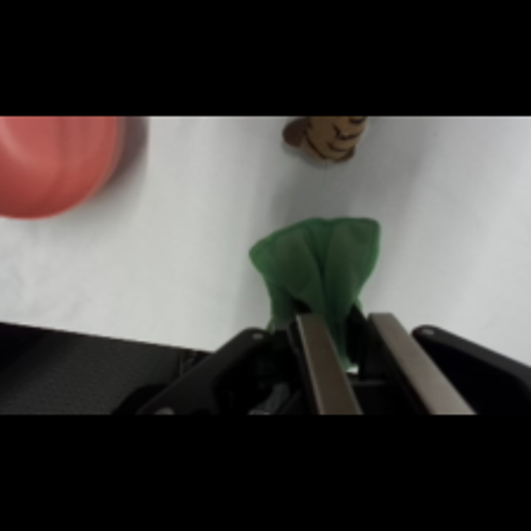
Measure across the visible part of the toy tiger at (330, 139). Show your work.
Actual size ≈ 5.6 cm
Edge pixels: (285, 139), (359, 139)
Size in pixels = 359 − 285 = 74 px
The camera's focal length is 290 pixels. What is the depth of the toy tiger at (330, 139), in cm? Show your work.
Distance from the camera = focal length × actual size / size in pixels = 290 × 5.6 / 74 = 21.9 cm
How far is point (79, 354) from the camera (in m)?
0.918
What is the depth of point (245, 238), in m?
0.298
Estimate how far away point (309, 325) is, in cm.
10.7
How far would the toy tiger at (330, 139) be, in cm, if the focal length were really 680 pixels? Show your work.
Distance from the camera = focal length × actual size / size in pixels = 680 × 5.6 / 74 = 51.5 cm
